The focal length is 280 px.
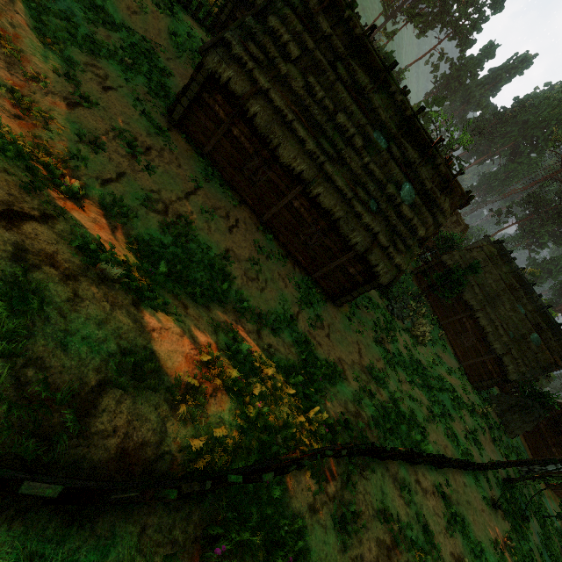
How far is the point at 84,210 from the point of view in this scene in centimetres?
732

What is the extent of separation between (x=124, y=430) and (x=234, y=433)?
205cm

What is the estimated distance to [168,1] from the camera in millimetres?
14859

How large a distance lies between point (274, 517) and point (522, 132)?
300 feet

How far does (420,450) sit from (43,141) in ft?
53.7

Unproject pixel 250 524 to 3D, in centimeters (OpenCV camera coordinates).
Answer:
(-46, 374, 431)

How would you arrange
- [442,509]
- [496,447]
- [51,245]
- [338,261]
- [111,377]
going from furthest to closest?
1. [496,447]
2. [338,261]
3. [442,509]
4. [51,245]
5. [111,377]

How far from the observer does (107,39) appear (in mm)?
11844

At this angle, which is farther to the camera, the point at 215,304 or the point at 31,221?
the point at 215,304

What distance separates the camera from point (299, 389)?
26.9ft

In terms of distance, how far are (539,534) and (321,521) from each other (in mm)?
19487

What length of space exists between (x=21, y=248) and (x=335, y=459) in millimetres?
8046

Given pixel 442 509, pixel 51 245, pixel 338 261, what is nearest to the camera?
pixel 51 245

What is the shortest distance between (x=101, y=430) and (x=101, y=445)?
0.55ft

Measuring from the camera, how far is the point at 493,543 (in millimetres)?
11203

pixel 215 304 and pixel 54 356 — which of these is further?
pixel 215 304

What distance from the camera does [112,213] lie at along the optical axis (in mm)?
8211

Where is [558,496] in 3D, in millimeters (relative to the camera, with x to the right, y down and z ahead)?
(29178, 22704, 29594)

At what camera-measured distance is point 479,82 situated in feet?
221

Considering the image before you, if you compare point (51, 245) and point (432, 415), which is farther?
point (432, 415)

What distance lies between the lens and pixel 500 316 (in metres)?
25.1

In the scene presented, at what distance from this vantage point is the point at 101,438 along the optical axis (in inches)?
137

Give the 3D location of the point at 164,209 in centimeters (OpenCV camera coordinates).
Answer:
(-400, -246, 967)
